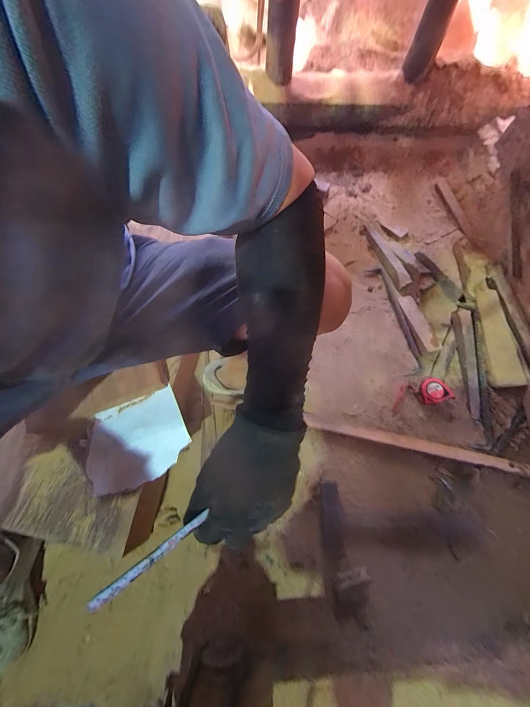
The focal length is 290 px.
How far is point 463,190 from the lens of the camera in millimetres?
1016

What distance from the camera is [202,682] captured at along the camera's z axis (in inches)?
18.67

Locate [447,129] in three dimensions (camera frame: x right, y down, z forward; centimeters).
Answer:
(68.2, -83.6, 109.5)

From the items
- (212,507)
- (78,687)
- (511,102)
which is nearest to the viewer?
(212,507)

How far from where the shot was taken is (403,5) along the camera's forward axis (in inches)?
50.81

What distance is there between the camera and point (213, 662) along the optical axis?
0.517m

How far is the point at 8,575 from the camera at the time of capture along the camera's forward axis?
1.828 feet

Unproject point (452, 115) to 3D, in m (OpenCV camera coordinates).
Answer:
(0.652, -0.830, 1.022)

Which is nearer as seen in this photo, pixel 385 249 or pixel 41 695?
pixel 41 695

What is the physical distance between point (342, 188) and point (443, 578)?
115.4cm

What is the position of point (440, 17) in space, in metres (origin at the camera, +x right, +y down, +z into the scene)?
(0.496, -0.949, 0.830)

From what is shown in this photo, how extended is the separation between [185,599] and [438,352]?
872 mm

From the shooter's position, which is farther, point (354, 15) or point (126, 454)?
point (354, 15)

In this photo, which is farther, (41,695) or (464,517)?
(464,517)

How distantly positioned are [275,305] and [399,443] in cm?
61.5

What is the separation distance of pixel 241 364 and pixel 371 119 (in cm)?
104.3

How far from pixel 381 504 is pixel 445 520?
0.152 m

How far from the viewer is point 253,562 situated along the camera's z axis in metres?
0.631

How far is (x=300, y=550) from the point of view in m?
0.659

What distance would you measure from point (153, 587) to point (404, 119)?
1.586 metres

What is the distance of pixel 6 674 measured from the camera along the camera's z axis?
571 millimetres

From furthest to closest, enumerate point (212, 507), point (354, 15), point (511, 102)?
point (354, 15)
point (511, 102)
point (212, 507)

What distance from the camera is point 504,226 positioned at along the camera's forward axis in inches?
35.68
